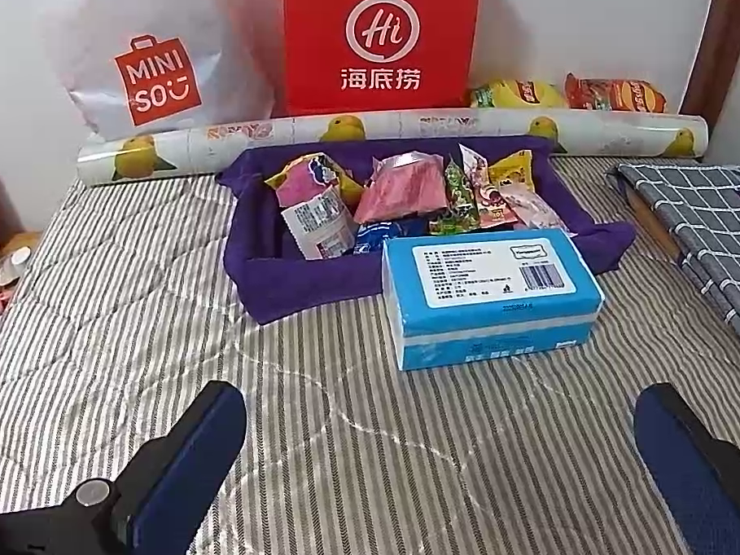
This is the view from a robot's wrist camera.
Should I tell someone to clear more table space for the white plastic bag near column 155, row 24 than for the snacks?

yes

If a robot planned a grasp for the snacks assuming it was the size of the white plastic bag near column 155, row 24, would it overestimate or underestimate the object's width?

overestimate

